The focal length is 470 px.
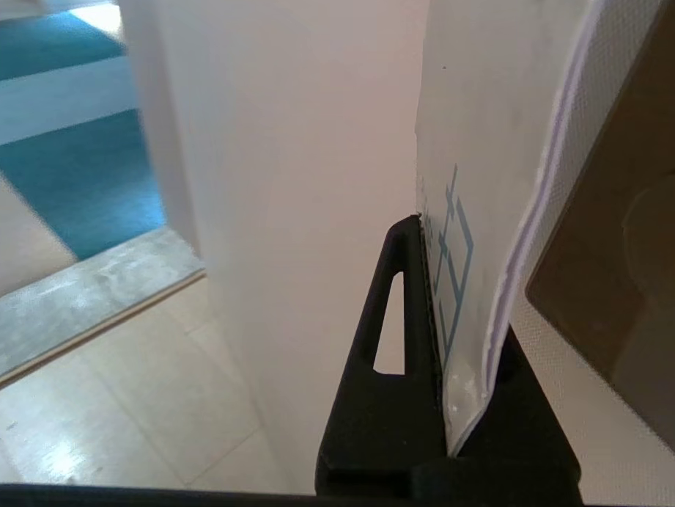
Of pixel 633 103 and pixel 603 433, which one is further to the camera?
pixel 603 433

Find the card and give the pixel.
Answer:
(476,175)

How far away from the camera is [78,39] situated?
7.665 ft

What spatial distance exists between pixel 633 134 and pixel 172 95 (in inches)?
35.90

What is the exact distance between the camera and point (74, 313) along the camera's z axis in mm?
1177

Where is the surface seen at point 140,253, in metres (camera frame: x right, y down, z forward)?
(-0.531, 0.000, 1.331)

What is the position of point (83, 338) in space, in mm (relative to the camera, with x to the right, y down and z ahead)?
(-581, 196, 1134)

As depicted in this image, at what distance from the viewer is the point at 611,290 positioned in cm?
12.6

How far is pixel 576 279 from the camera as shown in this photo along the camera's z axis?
0.136m

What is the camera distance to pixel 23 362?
3.540 ft

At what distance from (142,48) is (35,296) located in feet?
2.168

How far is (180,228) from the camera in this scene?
1.325 meters

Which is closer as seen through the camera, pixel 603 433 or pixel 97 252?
pixel 603 433

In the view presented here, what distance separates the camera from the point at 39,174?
1577 millimetres

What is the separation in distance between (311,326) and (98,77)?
2.017m

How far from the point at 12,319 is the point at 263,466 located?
2.273 feet

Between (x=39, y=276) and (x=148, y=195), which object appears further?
(x=148, y=195)

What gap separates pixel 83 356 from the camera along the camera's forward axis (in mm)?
1109
